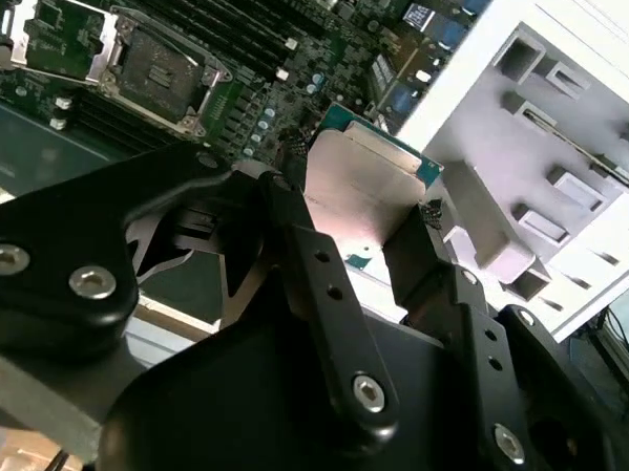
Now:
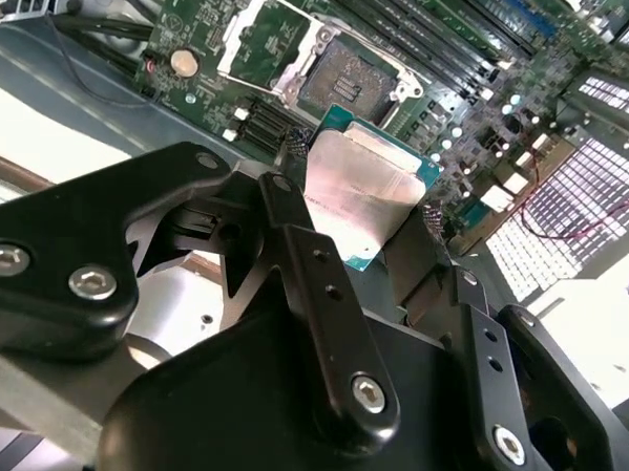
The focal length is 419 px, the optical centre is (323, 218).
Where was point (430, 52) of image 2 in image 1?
[229, 38]
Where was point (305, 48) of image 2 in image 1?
[108, 39]
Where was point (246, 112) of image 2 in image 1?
[66, 102]
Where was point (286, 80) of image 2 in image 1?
[98, 70]
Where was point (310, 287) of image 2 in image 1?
on the gripper
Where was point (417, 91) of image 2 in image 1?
[227, 76]
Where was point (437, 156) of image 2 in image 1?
[257, 137]
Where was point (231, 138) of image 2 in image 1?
[59, 128]
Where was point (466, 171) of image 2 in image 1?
hidden
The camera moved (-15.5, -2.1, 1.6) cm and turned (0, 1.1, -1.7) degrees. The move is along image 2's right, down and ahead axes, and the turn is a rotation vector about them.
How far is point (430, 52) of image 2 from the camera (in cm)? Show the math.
Same point in image 1: (229, 38)
Lens distortion: small
With the camera's turn undone = (229, 38) rotated by (0, -1.1, 1.7) degrees = (226, 34)
Shift in x = 226 - 430 = -204 px
Pixels from centre = 226 - 323 = -97 px
Depth = (focal length * move right - pixels from centre * move ahead) / shift = (419 * (-15.5) - (-97) * 1.6) / (-204) = (-6494.5 - (-155.2)) / (-204) = -6339.3 / (-204) = 31.1 cm
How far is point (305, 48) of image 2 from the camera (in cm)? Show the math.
Same point in image 1: (108, 39)
Lens distortion: small
With the camera's turn undone = (108, 39) rotated by (0, -1.1, 1.7) degrees = (103, 31)
Shift in x = 103 - 305 = -202 px
Pixels from centre = 103 - 323 = -220 px
Depth = (focal length * move right - pixels from centre * move ahead) / shift = (419 * (-15.5) - (-220) * 1.6) / (-202) = (-6494.5 - (-352)) / (-202) = -6142.5 / (-202) = 30.4 cm
